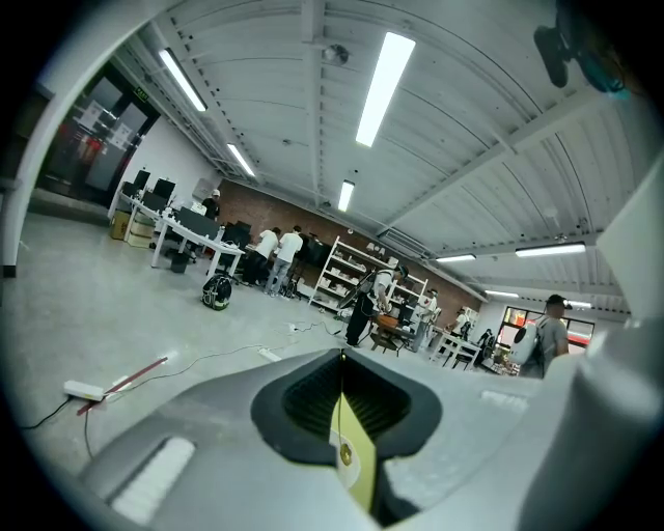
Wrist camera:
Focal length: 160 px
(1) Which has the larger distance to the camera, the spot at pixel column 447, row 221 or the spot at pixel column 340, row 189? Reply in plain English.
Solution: The spot at pixel column 340, row 189, by depth.
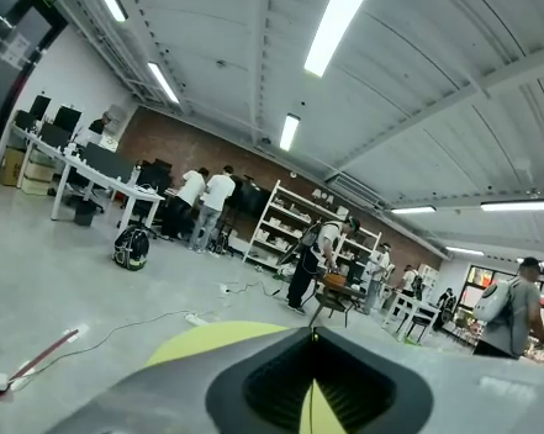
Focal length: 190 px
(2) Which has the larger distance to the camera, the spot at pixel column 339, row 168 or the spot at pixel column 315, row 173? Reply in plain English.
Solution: The spot at pixel column 315, row 173, by depth.
